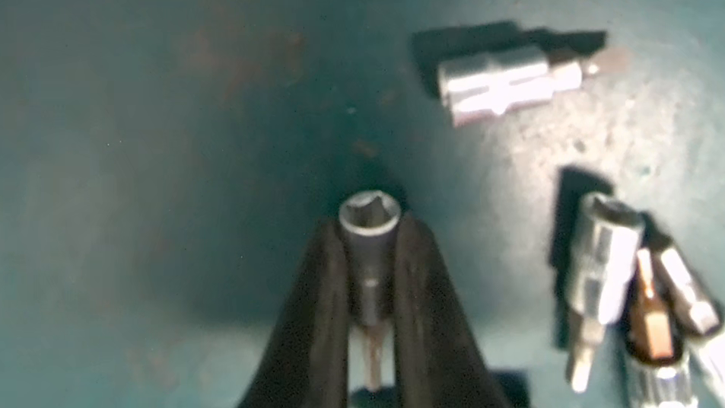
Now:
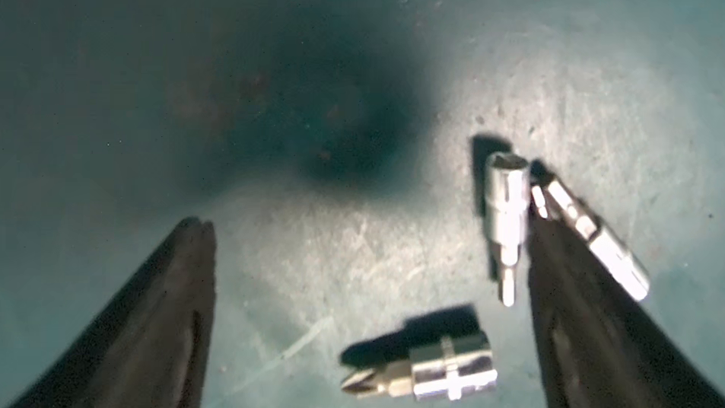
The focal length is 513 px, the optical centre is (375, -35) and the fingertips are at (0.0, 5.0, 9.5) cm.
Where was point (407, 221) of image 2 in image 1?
[461, 254]
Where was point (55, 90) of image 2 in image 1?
[38, 8]
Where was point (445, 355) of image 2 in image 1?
out of view
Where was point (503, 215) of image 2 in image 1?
[592, 278]
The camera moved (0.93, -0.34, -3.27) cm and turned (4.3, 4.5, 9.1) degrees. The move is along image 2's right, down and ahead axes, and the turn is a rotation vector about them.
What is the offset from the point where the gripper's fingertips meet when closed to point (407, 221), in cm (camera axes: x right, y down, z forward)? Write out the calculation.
Same point in image 1: (461, 254)
Lens distortion: small
Without the rotation = (461, 254) rotated by (-4.3, -4.5, -9.1) degrees = (472, 287)
Parallax in y = 287 - 221 = 66 px
Pixels from centre = 287 - (-35) = 322 px
Depth = (focal length · move down - pixels from centre · move ahead) / parallax = (513 · (-0.34) - 322 · (-3.27)) / 66 = (-174.42 - (-1052.94)) / 66 = 878.52 / 66 = 13.3 cm
Right of the camera ≈ 0.8 cm
Down from the camera ≈ 6.2 cm
From the fingertips = (right, down, depth) - fingertips = (0.8, 6.2, 13.3) - (0.0, 5.0, 9.5) = (0.8, 1.2, 3.8) cm
Would the fingertips close on that exact spot? no
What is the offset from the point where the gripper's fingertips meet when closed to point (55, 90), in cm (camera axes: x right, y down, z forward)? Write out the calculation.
Same point in image 1: (38, 8)
Lens distortion: small
Without the rotation = (38, 8) rotated by (-4.3, -4.5, -9.1) degrees = (-13, 111)
Parallax in x = -13 - 55 = -68 px
Pixels from centre = -13 - 375 = -388 px
Depth = (focal length · move right - pixels from centre · move ahead) / parallax = (513 · 0.93 - (-388) · (-3.27)) / (-68) = (477.09 - 1268.76) / (-68) = -791.67 / (-68) = 11.6 cm
Right of the camera = (x - centre x) · depth / focal length = (55 - 375) · 11.6 / 513 = -7.2 cm
Down from the camera = (y - centre y) · depth / focal length = (90 - (-35)) · 11.6 / 513 = 2.8 cm
From the fingertips = (right, down, depth) - fingertips = (-7.2, 2.8, 11.6) - (0.0, 5.0, 9.5) = (-7.2, -2.2, 2.1) cm
Would the fingertips close on that exact spot? no
